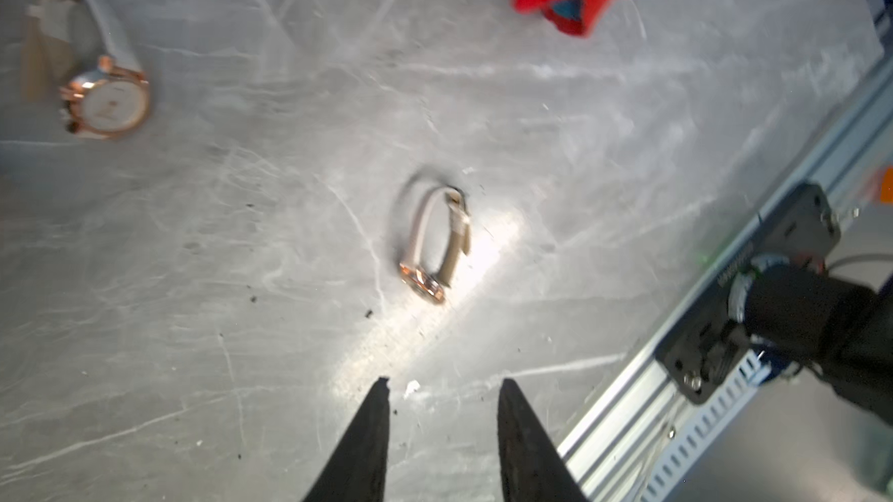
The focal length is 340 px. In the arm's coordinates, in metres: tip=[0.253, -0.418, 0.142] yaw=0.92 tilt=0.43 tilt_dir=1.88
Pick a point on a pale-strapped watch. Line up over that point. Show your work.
Pale-strapped watch: pixel (428, 283)
Going straight down, the gripper lands at: (396, 266)
Gap right in the image ≈ 0.019 m
Gap up in the image ≈ -0.010 m
Image right, in the arm's axes = (cos(yaw), sin(yaw)) = (cos(0.92), sin(0.92)) = (0.606, 0.796)
Image up, in the arm's axes = (-sin(yaw), cos(yaw)) = (-0.796, 0.606)
Move = gap right · image right + gap up · image up = 0.019 · (0.606, 0.796) + (-0.010) · (-0.796, 0.606) = (0.019, 0.009) m
New position = tip + move = (0.253, -0.418) + (0.019, 0.009) = (0.272, -0.409) m
Length of the move = √(0.019² + 0.009²) = 0.021 m
Lined up before the move (within 0.02 m)? 0.021 ≥ 0.02, so no
